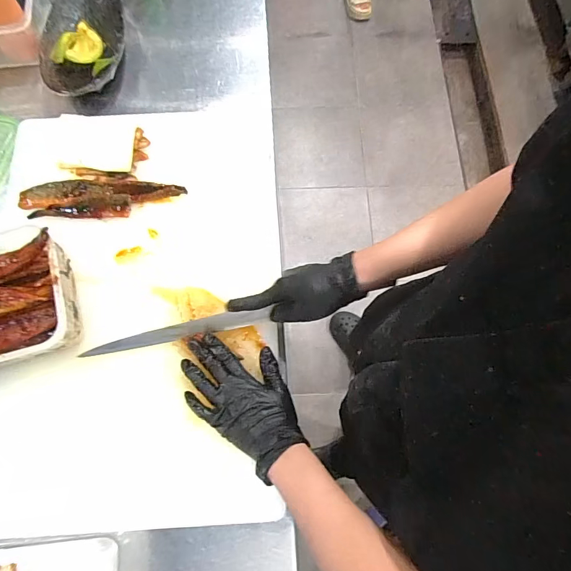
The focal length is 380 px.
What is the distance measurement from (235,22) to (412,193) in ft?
3.52

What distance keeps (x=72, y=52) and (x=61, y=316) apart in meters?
0.46

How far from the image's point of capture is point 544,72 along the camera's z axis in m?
1.74

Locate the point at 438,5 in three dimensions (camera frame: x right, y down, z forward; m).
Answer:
(0.748, -1.371, 1.880)

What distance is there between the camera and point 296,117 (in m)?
1.70

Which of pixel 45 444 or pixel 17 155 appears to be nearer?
pixel 45 444

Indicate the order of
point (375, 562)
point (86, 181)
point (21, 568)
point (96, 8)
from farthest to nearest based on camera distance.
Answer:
point (96, 8) > point (86, 181) > point (21, 568) > point (375, 562)

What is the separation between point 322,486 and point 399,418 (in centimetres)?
10.5

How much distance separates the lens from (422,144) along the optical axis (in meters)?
1.66

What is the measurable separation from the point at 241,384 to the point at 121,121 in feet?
1.49

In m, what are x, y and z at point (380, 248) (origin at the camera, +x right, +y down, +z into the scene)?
(0.110, -0.043, 0.444)

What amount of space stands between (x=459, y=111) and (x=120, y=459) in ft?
6.37

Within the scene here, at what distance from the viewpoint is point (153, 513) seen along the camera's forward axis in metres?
0.47

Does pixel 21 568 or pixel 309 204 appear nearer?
pixel 21 568

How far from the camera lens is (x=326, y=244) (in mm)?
1519

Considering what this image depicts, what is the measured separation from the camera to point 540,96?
68.04 inches

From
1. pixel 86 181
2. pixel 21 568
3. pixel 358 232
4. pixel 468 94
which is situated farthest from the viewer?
pixel 468 94

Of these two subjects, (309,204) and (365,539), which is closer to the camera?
(365,539)

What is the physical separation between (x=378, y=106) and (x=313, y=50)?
41.7 centimetres

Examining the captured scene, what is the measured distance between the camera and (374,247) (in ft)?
1.47

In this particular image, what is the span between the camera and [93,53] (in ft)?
2.13

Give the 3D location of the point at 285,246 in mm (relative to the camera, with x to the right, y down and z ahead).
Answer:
(1, -154, 1500)

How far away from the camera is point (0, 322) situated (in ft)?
1.56
